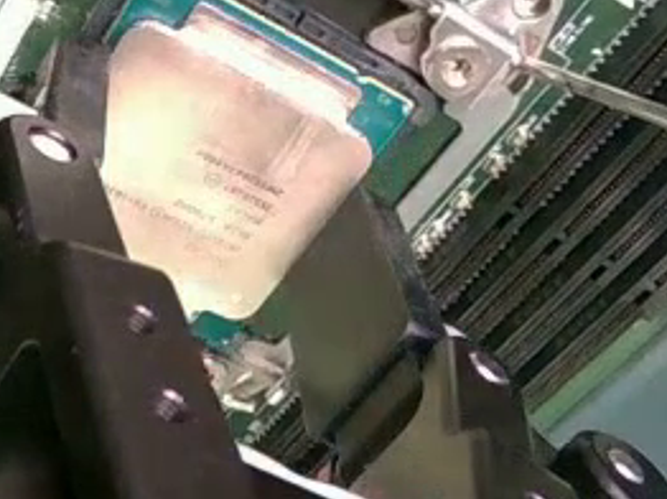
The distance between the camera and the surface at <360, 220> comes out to fifteen centimetres.
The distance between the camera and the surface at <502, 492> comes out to ten centimetres.
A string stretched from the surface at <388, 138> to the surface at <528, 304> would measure four centimetres.
